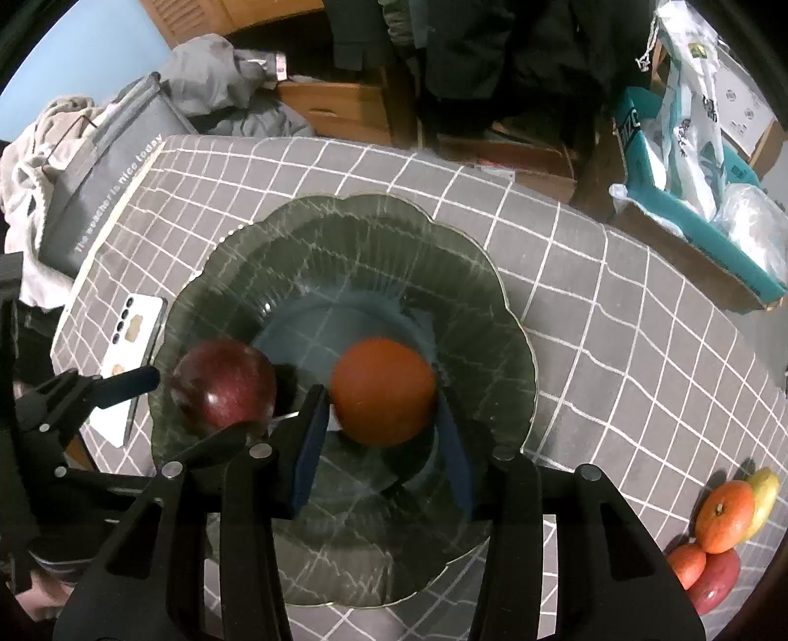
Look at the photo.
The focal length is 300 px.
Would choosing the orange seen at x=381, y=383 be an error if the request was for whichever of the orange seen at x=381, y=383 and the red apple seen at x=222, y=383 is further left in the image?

yes

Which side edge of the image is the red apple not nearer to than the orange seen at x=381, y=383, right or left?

right

